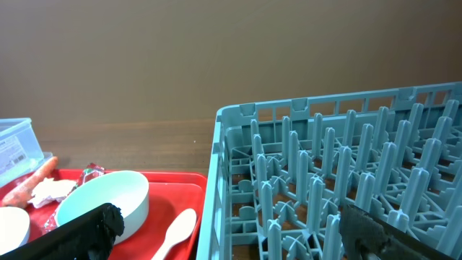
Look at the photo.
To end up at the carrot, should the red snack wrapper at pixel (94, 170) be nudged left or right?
Left
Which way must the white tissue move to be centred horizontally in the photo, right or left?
Right
